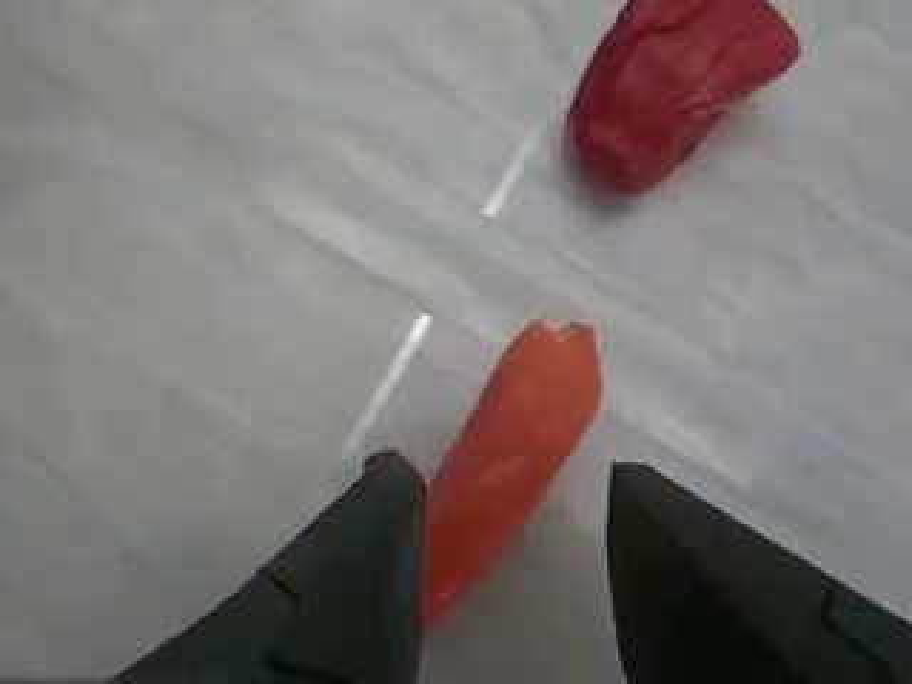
In this image, the depth of the small orange carrot at (520, 420) is roughly 5in.
